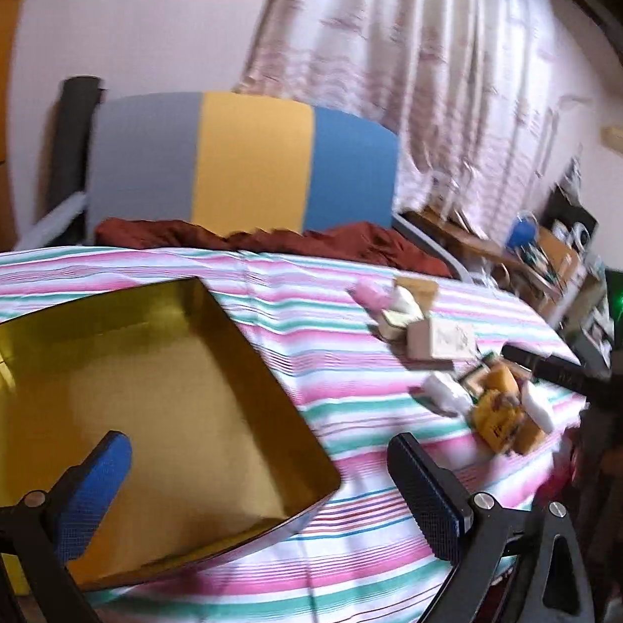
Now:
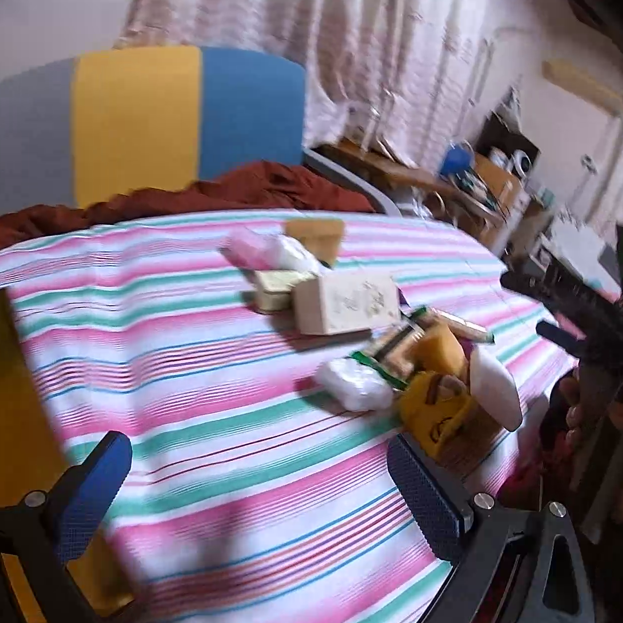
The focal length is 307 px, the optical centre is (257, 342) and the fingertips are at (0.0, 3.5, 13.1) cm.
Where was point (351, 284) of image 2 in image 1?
[448, 326]
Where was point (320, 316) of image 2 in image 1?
[428, 344]
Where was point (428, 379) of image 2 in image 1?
[494, 395]
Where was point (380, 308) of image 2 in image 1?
[464, 346]
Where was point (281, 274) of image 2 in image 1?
[397, 314]
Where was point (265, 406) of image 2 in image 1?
[391, 398]
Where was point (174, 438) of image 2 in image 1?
[333, 408]
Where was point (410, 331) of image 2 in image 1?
[480, 368]
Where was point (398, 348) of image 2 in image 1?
[472, 378]
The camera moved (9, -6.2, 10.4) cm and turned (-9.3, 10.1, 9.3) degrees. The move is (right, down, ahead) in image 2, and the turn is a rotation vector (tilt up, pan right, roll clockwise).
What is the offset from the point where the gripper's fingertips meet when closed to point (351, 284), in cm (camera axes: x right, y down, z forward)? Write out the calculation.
Match in image 1: (448, 326)
Lens distortion: too large to triangulate
Estimated depth ≈ 27.4 cm
Right of the camera ≈ 8.8 cm
Down from the camera ≈ -5.4 cm
From the fingertips = (right, down, depth) - fingertips = (8.8, -5.4, 27.4) - (0.0, 3.5, 13.1) = (8.8, -8.9, 14.3) cm
Between the fingers? no
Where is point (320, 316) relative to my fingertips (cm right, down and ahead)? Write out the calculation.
Match in image 1: (428, 344)
Lens distortion: too large to triangulate
Estimated depth ≈ 26.9 cm
Right of the camera = (x - centre x) * depth / focal length = (320 - 257) * 26.9 / 307 = 5.5 cm
Down from the camera = (y - centre y) * depth / focal length = (316 - 342) * 26.9 / 307 = -2.3 cm
From the fingertips = (right, down, depth) - fingertips = (5.5, -2.3, 26.9) - (0.0, 3.5, 13.1) = (5.5, -5.8, 13.8) cm
Between the fingers? no
